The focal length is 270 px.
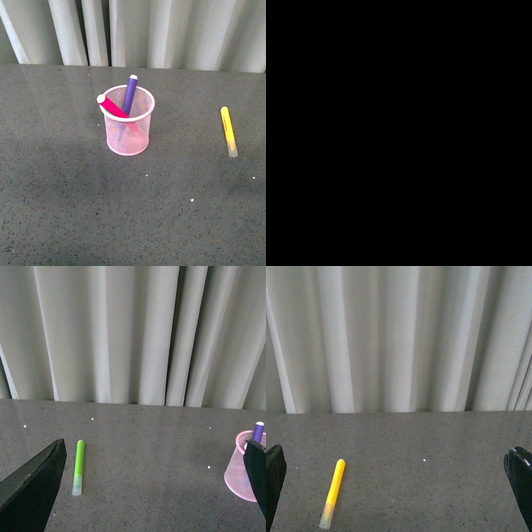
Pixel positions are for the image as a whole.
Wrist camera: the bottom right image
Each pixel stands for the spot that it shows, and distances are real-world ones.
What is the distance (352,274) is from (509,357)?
1.227 ft

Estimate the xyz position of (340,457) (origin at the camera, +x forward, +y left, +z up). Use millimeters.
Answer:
(515, 113, -113)

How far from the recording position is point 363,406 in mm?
700

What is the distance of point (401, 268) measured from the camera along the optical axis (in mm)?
512

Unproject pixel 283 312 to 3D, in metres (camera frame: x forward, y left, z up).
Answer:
(0.524, 0.235, 0.177)

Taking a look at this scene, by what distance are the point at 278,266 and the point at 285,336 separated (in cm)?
13.6

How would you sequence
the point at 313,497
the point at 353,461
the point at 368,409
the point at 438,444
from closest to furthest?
the point at 313,497
the point at 353,461
the point at 438,444
the point at 368,409

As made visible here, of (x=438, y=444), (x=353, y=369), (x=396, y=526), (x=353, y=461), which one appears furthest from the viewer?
(x=353, y=369)

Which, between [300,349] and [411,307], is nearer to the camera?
[411,307]

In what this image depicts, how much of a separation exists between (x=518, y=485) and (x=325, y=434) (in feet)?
1.720

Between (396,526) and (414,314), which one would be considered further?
(414,314)

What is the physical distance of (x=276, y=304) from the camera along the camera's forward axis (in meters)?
0.504

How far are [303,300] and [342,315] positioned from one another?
0.355ft

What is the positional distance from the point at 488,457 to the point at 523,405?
0.231 meters

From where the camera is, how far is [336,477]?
454 millimetres

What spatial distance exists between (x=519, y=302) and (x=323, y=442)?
47.7 centimetres

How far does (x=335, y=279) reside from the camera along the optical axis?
1.624 feet

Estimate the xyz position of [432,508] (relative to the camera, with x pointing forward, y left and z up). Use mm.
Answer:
(427, -50, -170)

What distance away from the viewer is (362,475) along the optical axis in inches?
18.77

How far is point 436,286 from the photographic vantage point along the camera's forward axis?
0.581 m

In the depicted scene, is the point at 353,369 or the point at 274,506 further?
the point at 353,369

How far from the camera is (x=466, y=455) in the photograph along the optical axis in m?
0.542

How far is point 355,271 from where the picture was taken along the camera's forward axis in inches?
20.09
